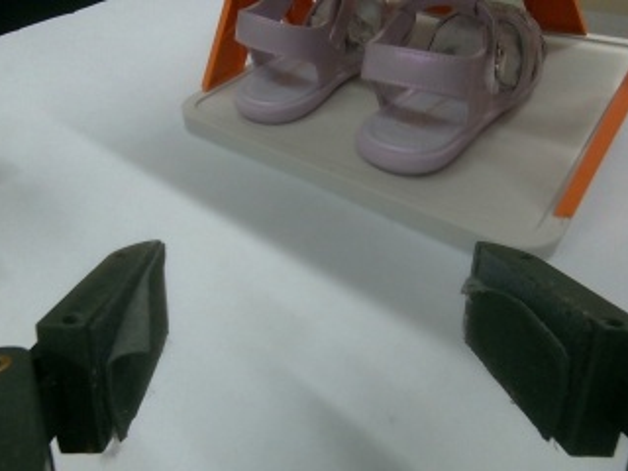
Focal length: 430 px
- the orange post at (617, 108) range from camera: 188 mm
- point (379, 26) depth: 303 mm
- which nearer point (550, 187) vs point (91, 440): Point (91, 440)
- point (591, 63) distance to camera: 322 mm
- foreground pick, point (575, 142) vs point (93, 295): Point (93, 295)
- point (530, 69) observed depth: 267 mm
